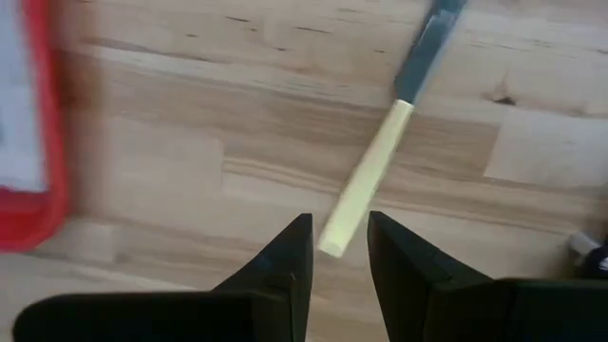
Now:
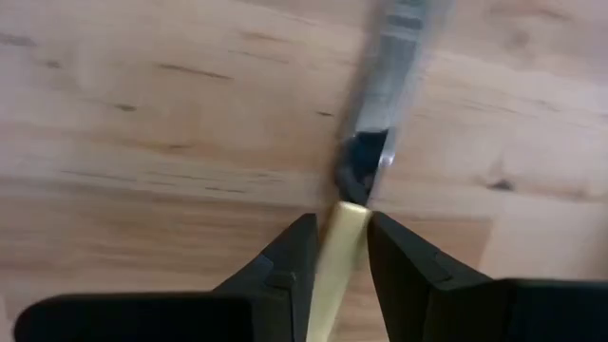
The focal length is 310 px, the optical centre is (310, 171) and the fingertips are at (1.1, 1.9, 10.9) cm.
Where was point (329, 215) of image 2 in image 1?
[385, 112]
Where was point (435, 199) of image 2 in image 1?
[455, 107]
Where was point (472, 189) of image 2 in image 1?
[482, 102]
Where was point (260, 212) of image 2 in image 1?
[342, 107]
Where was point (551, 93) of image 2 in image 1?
[542, 33]
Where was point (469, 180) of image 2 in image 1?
[480, 96]
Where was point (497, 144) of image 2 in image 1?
[500, 71]
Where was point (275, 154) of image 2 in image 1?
[353, 74]
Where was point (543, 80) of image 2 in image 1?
[537, 24]
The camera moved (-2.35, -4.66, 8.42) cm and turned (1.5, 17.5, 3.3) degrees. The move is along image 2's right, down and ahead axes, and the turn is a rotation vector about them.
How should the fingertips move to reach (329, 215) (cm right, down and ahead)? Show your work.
Same point in image 1: (385, 112)
Lens distortion: small
Without the rotation = (385, 112) rotated by (-1.5, -17.5, -3.3) degrees = (286, 120)
Shift in y = 120 - 215 = -95 px
Pixels from centre = 120 - 171 = -51 px
Depth = (focal length × move down - pixels from centre × move ahead) / shift = (310 × (-4.66) - (-51) × 8.42) / (-95) = (-1444.6 - (-429.42)) / (-95) = -1015.18 / (-95) = 10.7 cm
Right of the camera = (x - centre x) × depth / focal length = (329 - 310) × 10.7 / 310 = 0.7 cm
Down from the camera = (y - centre y) × depth / focal length = (215 - 171) × 10.7 / 310 = 1.5 cm
Offset = (right, down, depth) - fingertips = (0.7, 1.5, 10.7) - (1.1, 1.9, 10.9) = (-0.4, -0.4, -0.2) cm
If I closed now, would that point be between the fingertips? yes
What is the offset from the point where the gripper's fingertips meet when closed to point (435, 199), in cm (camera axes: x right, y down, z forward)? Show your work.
Same point in image 1: (455, 107)
Lens distortion: small
Without the rotation = (455, 107) rotated by (-1.5, -17.5, -3.3) degrees = (348, 116)
Shift in x = 348 - 435 = -87 px
Pixels from centre = 348 - 310 = 38 px
Depth = (focal length × move right - pixels from centre × move ahead) / shift = (310 × (-2.35) - 38 × 8.42) / (-87) = (-728.5 - 319.96) / (-87) = -1048.46 / (-87) = 12.1 cm
Right of the camera = (x - centre x) × depth / focal length = (435 - 310) × 12.1 / 310 = 4.9 cm
Down from the camera = (y - centre y) × depth / focal length = (199 - 171) × 12.1 / 310 = 1.1 cm
Offset = (right, down, depth) - fingertips = (4.9, 1.1, 12.1) - (1.1, 1.9, 10.9) = (3.8, -0.8, 1.2) cm
If I closed now, would that point be between the fingertips? maybe
